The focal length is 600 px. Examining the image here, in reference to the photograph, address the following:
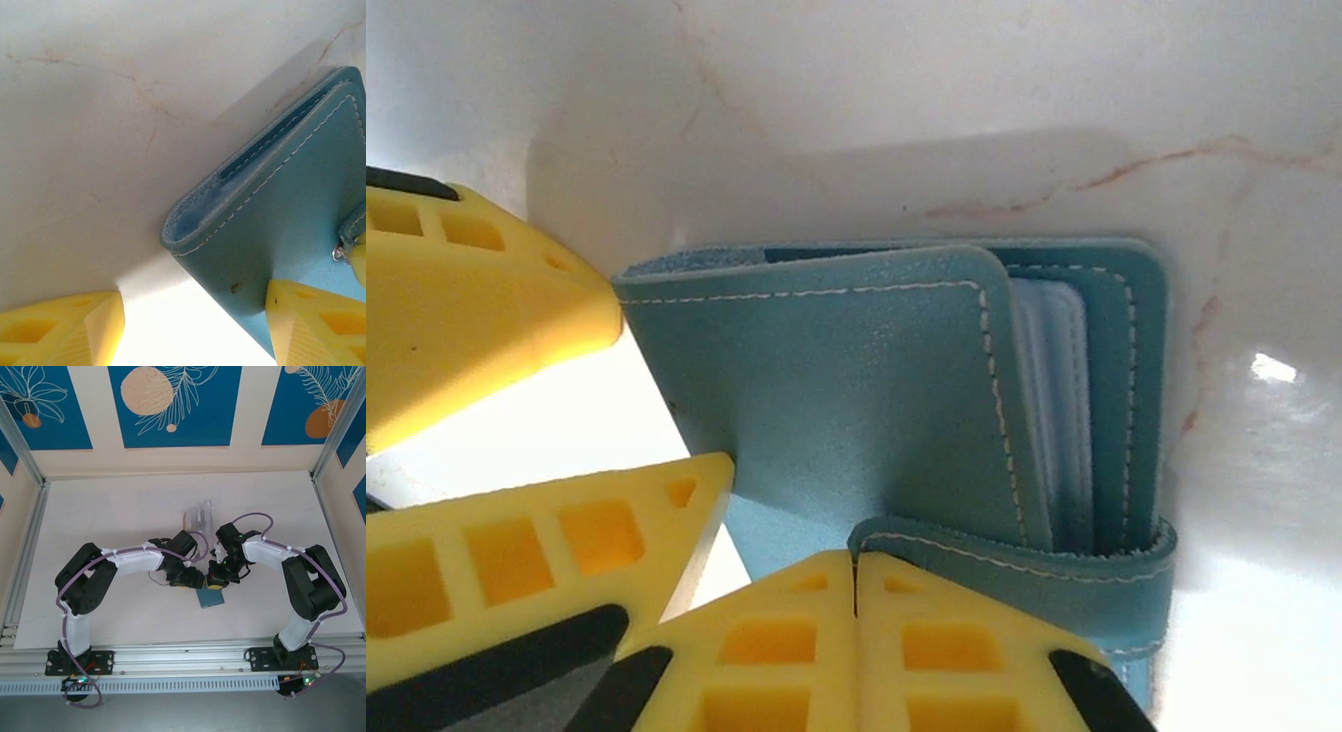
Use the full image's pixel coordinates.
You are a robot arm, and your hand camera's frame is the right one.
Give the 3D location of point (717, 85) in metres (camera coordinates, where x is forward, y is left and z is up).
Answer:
(0.086, 0.019, 0.040)

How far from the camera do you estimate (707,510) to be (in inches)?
3.62

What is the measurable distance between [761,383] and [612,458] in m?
0.10

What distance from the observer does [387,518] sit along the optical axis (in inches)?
2.62

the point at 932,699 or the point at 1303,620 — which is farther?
the point at 1303,620

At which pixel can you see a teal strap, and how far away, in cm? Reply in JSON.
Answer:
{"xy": [1022, 563], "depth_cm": 8.1}

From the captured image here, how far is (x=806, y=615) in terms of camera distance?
7.1 centimetres

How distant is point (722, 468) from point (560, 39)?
2.93 inches

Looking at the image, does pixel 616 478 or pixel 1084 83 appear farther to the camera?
pixel 616 478

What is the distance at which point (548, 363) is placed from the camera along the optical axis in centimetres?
13.0

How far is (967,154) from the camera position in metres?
0.07

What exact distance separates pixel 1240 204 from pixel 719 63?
68mm

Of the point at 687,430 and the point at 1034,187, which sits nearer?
the point at 1034,187

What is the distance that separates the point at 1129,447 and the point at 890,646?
0.127 ft

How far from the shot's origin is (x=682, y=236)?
0.11 metres

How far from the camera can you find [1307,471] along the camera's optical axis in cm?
7.4

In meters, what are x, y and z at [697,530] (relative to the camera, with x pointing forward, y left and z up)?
(0.088, 0.023, -0.024)

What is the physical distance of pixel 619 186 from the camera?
0.11 m
